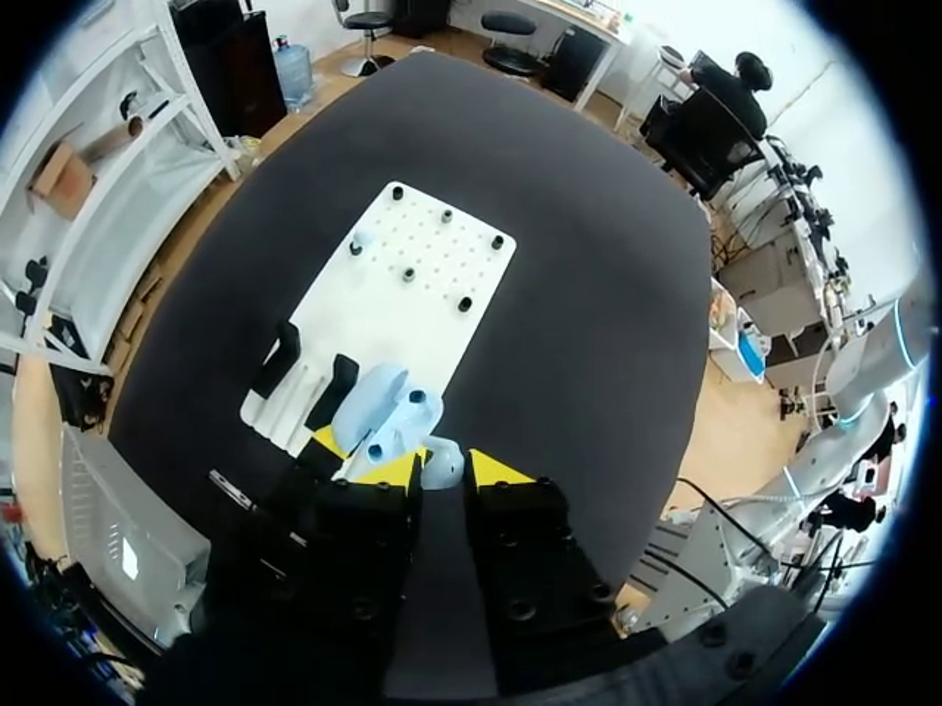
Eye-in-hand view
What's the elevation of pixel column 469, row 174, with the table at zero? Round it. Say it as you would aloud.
Zero centimetres
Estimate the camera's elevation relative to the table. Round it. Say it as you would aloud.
Twenty-eight centimetres
